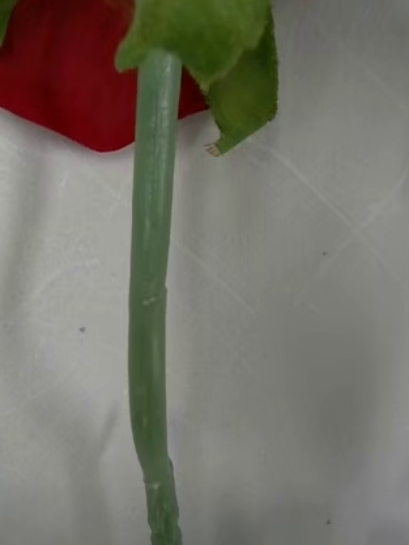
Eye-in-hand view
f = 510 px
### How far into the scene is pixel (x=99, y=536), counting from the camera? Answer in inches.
4.0 inches.

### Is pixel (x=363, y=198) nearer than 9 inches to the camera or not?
Yes.

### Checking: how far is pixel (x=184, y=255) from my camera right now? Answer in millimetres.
96 millimetres.

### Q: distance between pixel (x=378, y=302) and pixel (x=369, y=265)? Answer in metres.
0.008 metres.

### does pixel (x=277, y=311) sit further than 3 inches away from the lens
Yes.

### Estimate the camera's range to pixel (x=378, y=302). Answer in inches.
4.3 inches.

